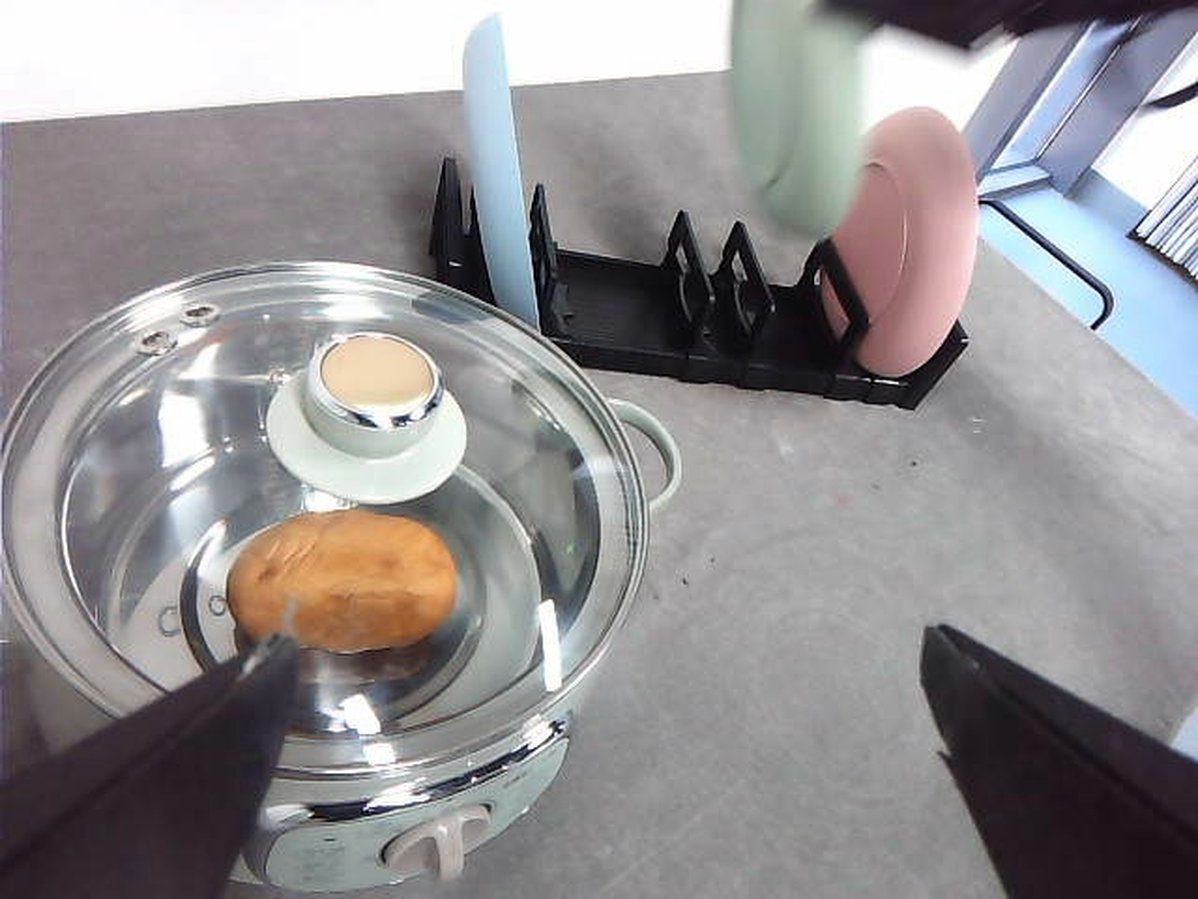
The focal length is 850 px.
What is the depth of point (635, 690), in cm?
47.0
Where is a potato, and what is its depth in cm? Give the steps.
Location: (343, 581)
Edge pixels: (227, 581), (459, 581)
Size in the image = 459 − 227 = 232 px
Physical size ≈ 9.5 cm
Distance = focal length × physical size / size in the image = 850 × 9.5 / 232 = 34.8 cm
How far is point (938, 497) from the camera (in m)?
0.656
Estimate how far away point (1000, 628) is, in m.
0.585
